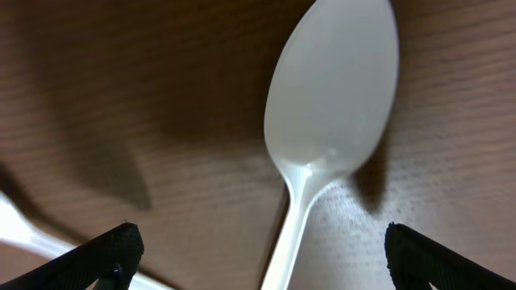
1. right of the claw: the white plastic spoon at <330, 99>?
yes
2. Please state the horizontal and vertical adjustment that aligns the gripper's axis with the white handle at <282, 263>. [m] Tell me briefly.
0.011 metres right and 0.026 metres down to line up with the white handle at <282, 263>.
3. How much further along its pointing direction must the tool tip go to reach the level of the white handle at <282, 263> (m)? Tell me briefly.
Around 0.010 metres forward.
4. How far forward, along the gripper's axis, is the white plastic spoon at <330, 99> from the tips of the jaws (m)? Tell me briefly.
0.007 metres from the fingertips.
